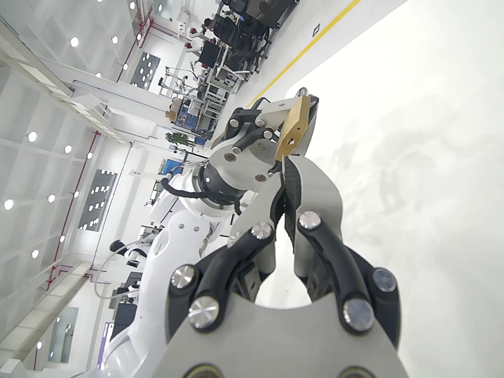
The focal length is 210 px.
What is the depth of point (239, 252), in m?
0.077
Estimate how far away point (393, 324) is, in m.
0.061
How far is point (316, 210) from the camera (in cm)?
9.5
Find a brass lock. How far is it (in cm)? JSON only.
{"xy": [294, 127], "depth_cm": 16.3}
